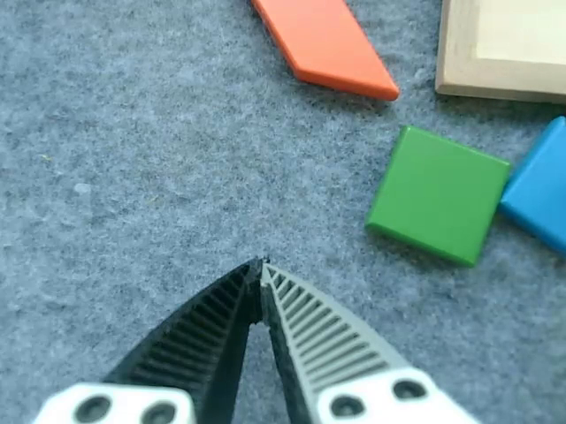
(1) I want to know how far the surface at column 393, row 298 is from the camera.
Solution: In camera coordinates, the surface at column 393, row 298 has a depth of 13.2 cm.
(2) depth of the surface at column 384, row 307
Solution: Seen from the camera, the surface at column 384, row 307 lies at a depth of 13.2 cm.
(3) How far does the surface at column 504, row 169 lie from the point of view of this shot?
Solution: Measured from the camera, the surface at column 504, row 169 is 12.4 cm away.
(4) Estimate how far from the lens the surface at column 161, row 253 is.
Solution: The estimated depth of the surface at column 161, row 253 from the camera is 13.9 cm.
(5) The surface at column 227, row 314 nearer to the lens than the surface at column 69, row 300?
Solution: Yes.
